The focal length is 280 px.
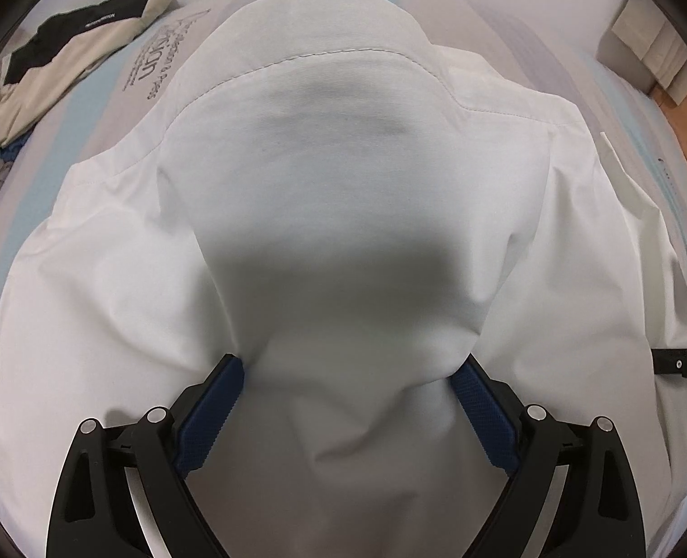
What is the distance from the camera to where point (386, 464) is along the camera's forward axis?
0.09m

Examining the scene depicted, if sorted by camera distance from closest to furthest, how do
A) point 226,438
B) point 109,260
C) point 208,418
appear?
point 208,418, point 226,438, point 109,260

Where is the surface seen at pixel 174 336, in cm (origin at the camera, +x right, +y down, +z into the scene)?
(-8.0, 2.7, 11.2)

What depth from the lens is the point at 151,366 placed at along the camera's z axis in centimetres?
10.6

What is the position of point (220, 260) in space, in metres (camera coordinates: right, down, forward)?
(-0.051, -0.008, 0.107)

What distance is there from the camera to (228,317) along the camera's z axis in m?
0.11

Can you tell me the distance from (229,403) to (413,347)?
0.244 feet

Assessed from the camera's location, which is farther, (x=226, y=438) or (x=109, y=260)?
(x=109, y=260)

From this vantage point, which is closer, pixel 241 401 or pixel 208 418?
pixel 208 418

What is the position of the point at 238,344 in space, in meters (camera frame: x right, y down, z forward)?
(-0.045, 0.028, 0.110)

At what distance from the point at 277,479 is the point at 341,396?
0.05 metres

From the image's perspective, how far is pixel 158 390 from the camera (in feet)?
0.33

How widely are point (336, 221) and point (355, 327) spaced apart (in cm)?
4.1

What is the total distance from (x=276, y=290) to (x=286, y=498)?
0.299 ft

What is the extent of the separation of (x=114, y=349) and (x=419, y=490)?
0.542 feet

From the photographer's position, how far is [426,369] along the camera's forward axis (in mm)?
101

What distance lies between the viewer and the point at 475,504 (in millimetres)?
83

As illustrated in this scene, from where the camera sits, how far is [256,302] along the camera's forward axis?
0.11 meters

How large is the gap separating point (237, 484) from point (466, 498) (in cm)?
10.2

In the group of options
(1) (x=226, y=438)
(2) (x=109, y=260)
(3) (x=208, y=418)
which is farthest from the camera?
(2) (x=109, y=260)

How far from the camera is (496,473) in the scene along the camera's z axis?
0.09 m

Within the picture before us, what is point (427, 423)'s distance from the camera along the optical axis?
99 mm
